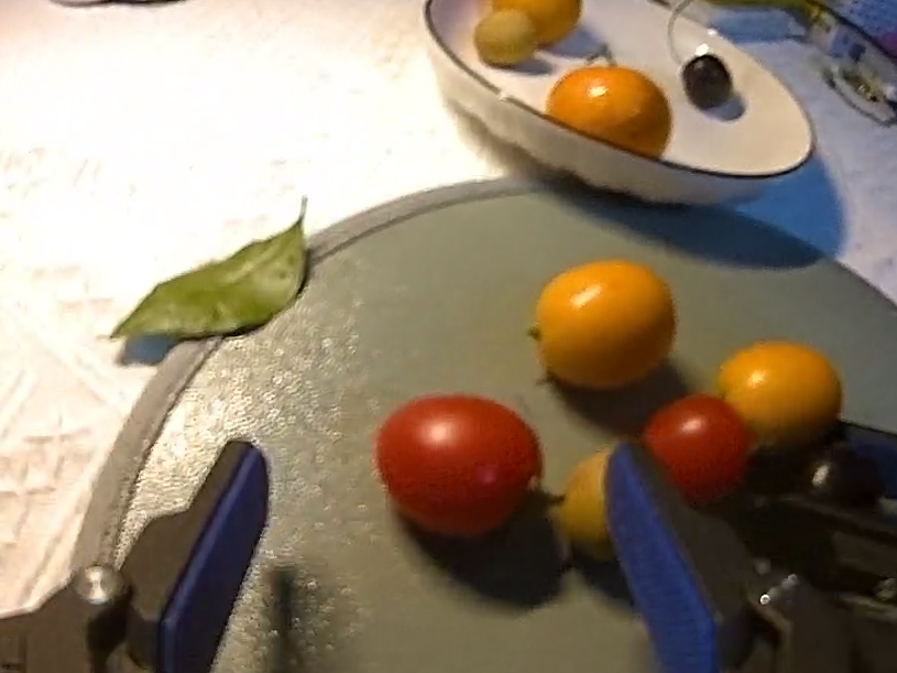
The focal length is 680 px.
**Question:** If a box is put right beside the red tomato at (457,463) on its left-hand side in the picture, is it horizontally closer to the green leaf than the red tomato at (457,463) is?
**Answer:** yes

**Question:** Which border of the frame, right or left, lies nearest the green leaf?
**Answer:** left

